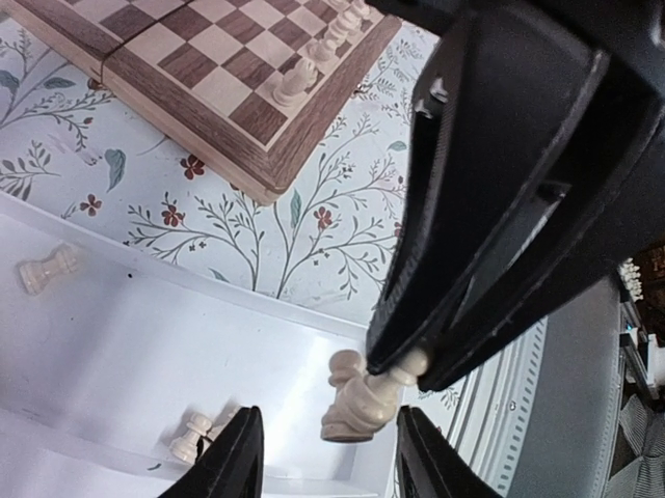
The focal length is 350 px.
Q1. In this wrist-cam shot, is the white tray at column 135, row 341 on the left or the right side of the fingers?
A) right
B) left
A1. B)

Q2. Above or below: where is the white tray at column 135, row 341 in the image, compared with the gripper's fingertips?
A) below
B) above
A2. B)

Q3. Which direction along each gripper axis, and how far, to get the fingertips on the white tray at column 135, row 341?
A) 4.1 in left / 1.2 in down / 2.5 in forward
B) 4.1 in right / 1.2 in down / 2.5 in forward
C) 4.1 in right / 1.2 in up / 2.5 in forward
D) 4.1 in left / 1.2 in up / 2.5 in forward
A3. A)

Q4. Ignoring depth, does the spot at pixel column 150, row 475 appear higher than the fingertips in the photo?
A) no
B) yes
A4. A)

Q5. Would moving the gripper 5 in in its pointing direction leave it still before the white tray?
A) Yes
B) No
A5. B)

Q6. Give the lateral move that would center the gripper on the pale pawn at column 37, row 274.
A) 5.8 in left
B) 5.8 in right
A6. A)

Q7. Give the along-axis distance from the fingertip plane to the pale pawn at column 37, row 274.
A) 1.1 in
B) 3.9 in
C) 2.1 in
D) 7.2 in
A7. C)

